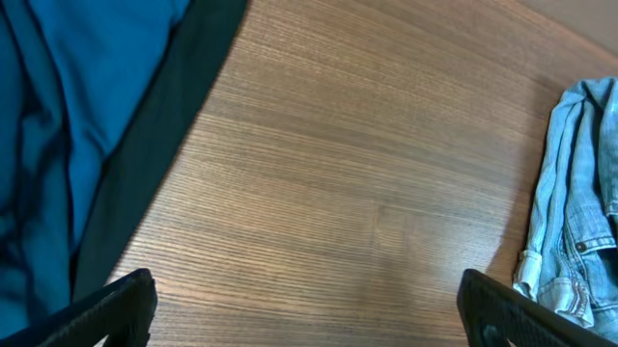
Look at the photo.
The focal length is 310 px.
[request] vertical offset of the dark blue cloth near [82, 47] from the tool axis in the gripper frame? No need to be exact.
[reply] 58 mm up.
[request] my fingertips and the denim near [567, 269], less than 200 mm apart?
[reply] No.
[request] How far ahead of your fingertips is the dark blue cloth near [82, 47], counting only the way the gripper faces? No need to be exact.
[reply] 144 mm.
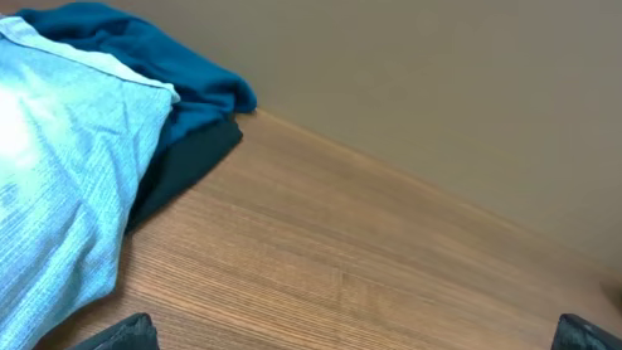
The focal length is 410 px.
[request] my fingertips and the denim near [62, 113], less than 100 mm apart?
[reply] No.
